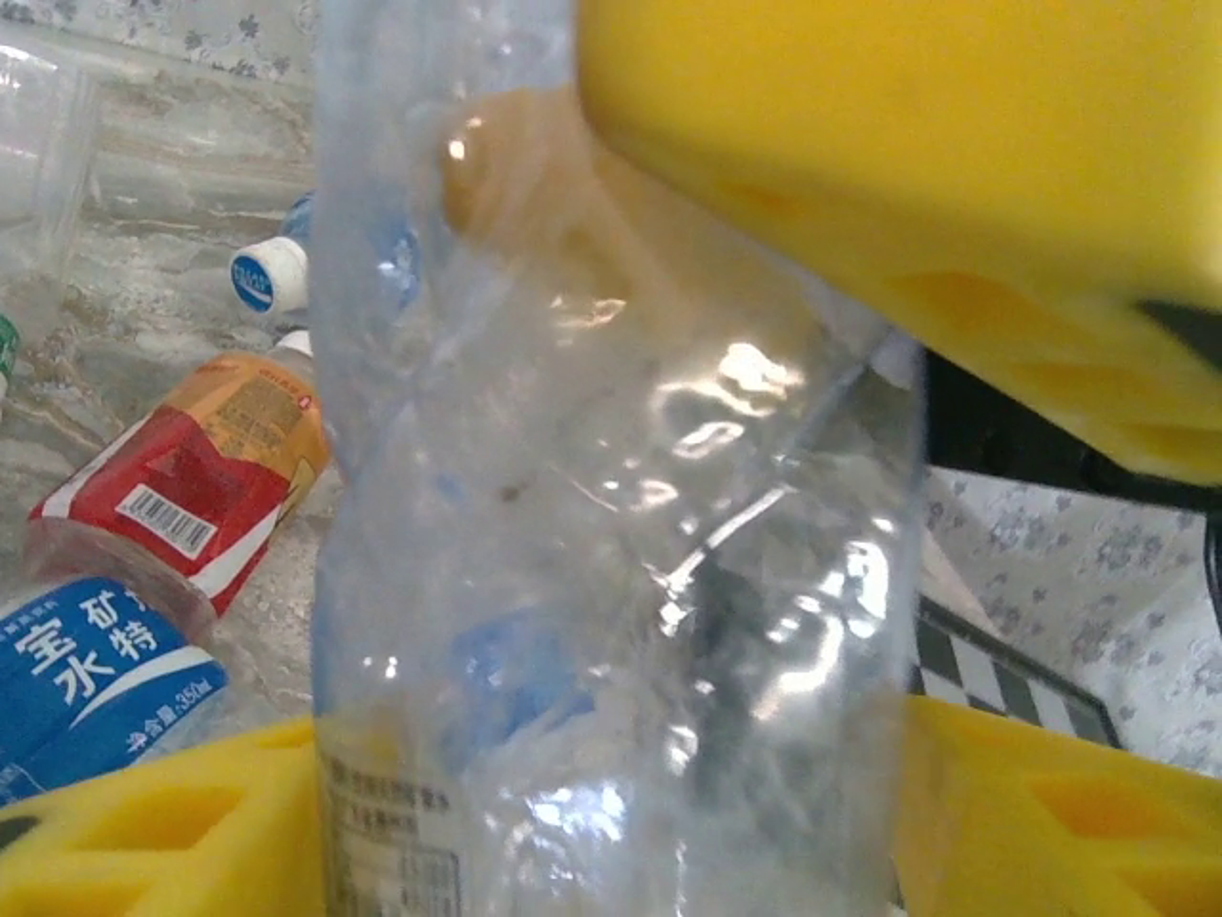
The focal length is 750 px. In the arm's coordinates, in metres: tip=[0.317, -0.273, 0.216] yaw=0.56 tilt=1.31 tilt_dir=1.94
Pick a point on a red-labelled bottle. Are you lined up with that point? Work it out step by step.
Red-labelled bottle: pixel (191, 478)
Spot straight below the gripper: (630, 741)
Offset right in the image ≈ -0.069 m
Offset up in the image ≈ 0.114 m
Image right, in the arm's axes = (cos(yaw), sin(yaw)) = (cos(0.56), sin(0.56)) = (0.847, 0.531)
Image up, in the arm's axes = (-sin(yaw), cos(yaw)) = (-0.531, 0.847)
Move = offset right × image right + offset up × image up = -0.069 × (0.847, 0.531) + 0.114 × (-0.531, 0.847) = (-0.119, 0.060) m
Target = tip + move = (0.317, -0.273) + (-0.119, 0.060) = (0.198, -0.213) m
Distance to move = √((-0.119)² + 0.060²) = 0.133 m
Lined up (within 0.02 m)? 0.133 ≥ 0.02, so no
